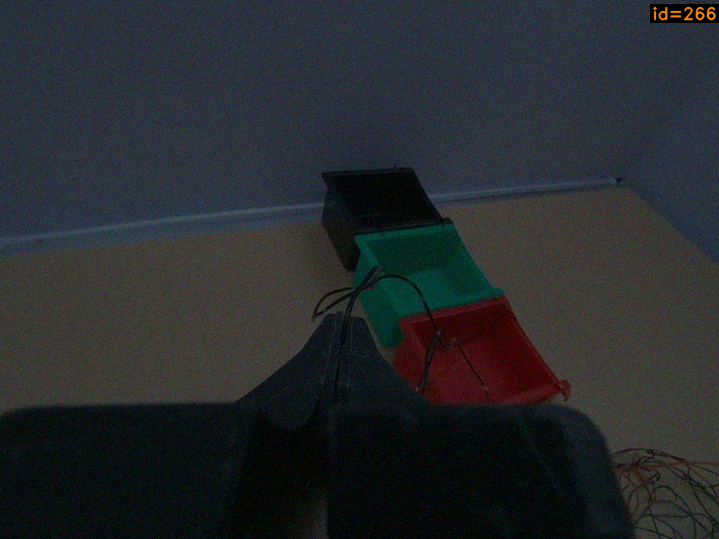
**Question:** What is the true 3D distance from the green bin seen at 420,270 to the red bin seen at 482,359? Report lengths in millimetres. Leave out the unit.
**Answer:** 147

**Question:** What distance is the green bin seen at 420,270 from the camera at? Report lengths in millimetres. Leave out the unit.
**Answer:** 604

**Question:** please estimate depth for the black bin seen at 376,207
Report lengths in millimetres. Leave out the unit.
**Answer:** 639

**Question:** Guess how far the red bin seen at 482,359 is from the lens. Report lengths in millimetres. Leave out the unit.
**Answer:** 531

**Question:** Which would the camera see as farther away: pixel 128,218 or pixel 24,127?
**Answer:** pixel 128,218

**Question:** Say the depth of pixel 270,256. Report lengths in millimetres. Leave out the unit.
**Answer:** 570

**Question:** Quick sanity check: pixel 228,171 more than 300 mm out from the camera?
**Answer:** yes

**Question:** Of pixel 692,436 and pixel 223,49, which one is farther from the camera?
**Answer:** pixel 692,436

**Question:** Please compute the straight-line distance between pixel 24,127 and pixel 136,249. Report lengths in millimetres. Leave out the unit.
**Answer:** 165

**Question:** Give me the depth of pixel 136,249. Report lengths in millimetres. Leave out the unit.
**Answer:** 530

